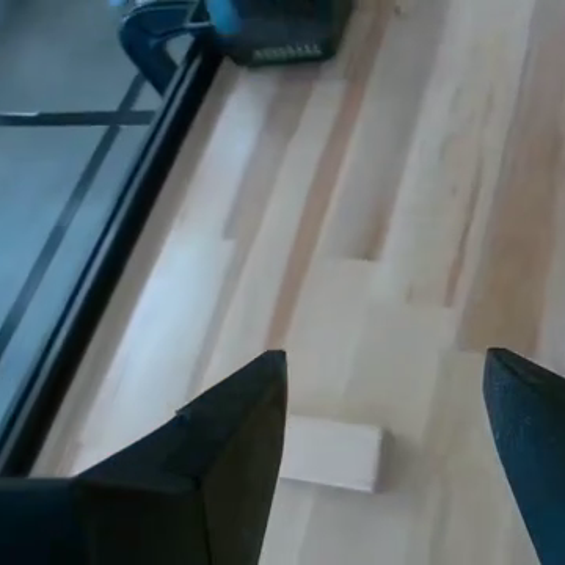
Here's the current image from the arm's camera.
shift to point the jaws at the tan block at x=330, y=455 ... left 0.018 metres, down 0.104 metres
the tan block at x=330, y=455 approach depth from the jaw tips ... 0.105 metres
